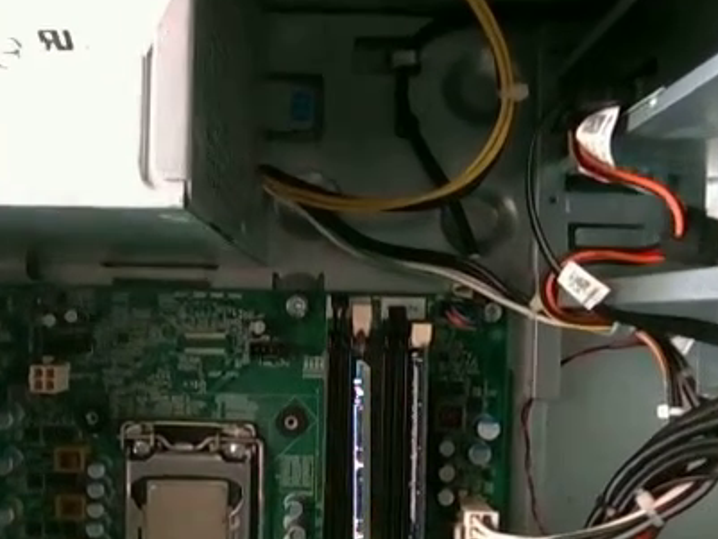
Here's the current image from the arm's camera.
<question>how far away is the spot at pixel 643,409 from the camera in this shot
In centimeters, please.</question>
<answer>28.6</answer>
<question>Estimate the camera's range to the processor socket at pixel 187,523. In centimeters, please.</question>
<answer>25.2</answer>
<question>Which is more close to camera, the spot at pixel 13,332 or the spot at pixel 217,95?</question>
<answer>spot at pixel 217,95</answer>
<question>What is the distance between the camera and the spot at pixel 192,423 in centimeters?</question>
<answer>25.9</answer>
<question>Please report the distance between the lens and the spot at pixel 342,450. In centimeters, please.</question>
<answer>26.0</answer>
